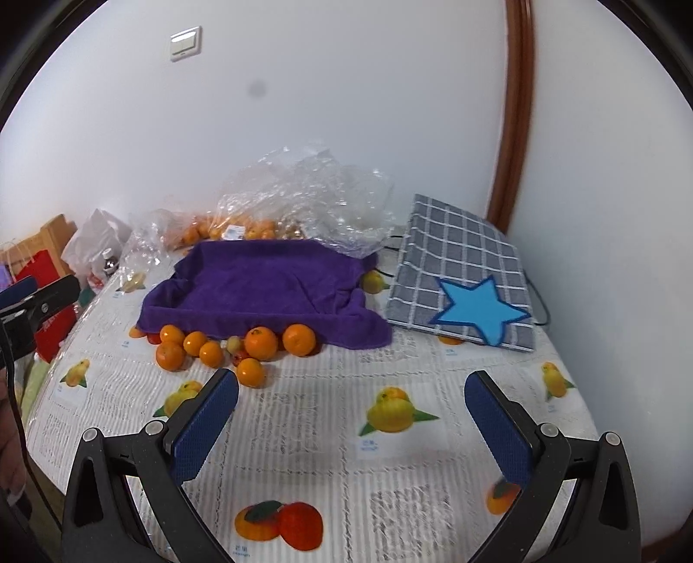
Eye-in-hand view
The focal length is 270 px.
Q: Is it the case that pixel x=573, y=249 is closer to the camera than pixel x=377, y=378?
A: No.
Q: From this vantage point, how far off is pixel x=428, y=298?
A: 39.7 centimeters.
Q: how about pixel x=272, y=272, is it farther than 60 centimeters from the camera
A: No.
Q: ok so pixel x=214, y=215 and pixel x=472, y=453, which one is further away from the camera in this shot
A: Pixel x=214, y=215.
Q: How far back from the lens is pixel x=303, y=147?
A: 54.3 centimeters.
